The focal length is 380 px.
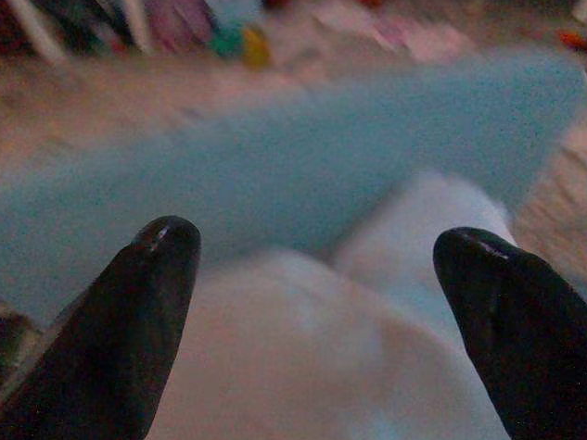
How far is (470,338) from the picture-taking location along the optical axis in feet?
0.276

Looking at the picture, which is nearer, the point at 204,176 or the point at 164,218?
the point at 164,218

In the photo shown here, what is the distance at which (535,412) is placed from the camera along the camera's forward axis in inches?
2.52

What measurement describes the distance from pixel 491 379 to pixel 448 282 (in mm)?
25

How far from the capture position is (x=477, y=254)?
0.082 m

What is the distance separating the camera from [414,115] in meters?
0.222

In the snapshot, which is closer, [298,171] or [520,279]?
[520,279]

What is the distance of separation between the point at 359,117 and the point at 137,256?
0.171m

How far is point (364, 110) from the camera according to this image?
0.697 ft

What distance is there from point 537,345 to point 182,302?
0.237 ft

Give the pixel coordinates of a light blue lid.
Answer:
(274, 163)

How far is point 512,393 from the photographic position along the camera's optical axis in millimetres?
69

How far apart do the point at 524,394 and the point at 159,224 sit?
0.083m

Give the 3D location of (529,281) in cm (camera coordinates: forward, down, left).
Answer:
(6.7, 1.1, -4.4)

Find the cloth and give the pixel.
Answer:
(303, 350)

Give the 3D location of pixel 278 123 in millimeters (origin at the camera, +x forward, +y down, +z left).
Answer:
(201, -52, 8)

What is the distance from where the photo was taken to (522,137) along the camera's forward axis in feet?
0.815

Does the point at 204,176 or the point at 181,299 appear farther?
the point at 204,176

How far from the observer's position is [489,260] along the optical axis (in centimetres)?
7.8
